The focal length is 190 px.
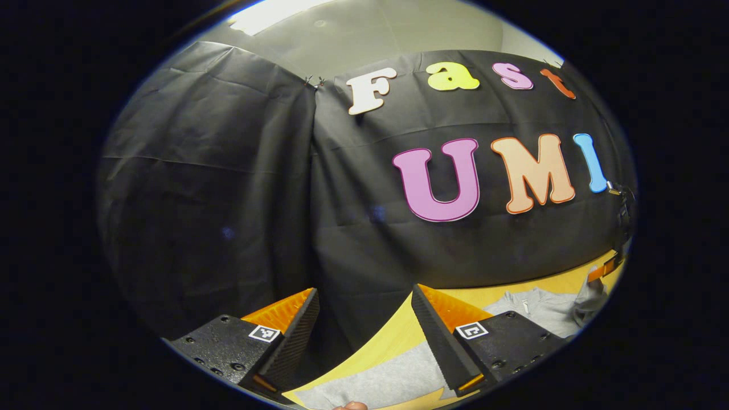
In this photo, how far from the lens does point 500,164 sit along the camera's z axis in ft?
1.614

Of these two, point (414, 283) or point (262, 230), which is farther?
point (414, 283)

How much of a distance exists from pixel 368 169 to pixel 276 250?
1.608 feet

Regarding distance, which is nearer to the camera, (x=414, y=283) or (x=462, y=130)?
(x=462, y=130)

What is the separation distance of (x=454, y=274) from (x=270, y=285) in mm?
647

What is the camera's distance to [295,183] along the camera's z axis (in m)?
0.676

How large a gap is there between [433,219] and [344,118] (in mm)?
653

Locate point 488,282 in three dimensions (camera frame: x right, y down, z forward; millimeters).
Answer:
(480, 328, 532)

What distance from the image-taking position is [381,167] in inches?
27.70

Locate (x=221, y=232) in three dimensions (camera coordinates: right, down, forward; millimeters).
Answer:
(-381, 75, 369)

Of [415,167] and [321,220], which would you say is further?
[321,220]

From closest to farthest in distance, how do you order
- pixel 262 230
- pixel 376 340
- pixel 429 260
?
pixel 376 340 < pixel 262 230 < pixel 429 260

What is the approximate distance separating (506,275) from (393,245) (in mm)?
485

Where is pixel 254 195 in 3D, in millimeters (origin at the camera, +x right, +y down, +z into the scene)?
(-336, -44, 480)

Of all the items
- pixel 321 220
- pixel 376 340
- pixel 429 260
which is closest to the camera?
pixel 376 340

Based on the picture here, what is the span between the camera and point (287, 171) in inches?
24.99

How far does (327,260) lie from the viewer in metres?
0.760

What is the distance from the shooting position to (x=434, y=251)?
624mm

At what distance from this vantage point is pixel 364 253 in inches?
28.71

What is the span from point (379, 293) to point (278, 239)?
18.75 inches

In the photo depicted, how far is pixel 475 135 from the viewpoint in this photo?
1.720ft

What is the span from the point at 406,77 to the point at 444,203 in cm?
68.3

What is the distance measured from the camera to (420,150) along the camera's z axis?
2.057ft
